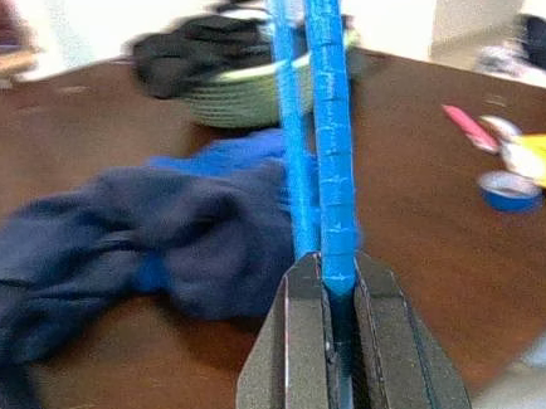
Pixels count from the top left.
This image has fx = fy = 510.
Query: The spot at pixel (x=476, y=350) — depth, in millimetres? Digits only.
Result: 308
Query: Checking: how far is the blue bars near (x=321, y=93) from my camera right now, in millimetres? Digits only.
Result: 89
Query: Which is closer: the spot at pixel (x=198, y=264), the spot at pixel (x=456, y=106)?
Result: spot at pixel (x=198, y=264)
Query: quick q: the spot at pixel (x=308, y=297) farther from cam than the spot at pixel (x=482, y=208)?
Result: Nope.
Query: Estimate, in the real 3D scene, the distance from the blue bars near (x=321, y=93) to the spot at pixel (x=476, y=350). Use millimetres. Digits only.
Result: 272
Query: Say the depth of the spot at pixel (x=394, y=349). Use millimetres. Digits only.
Result: 76
Query: In this picture, how far from the camera is the spot at pixel (x=97, y=218), in millimetres? Digits only.
Result: 420
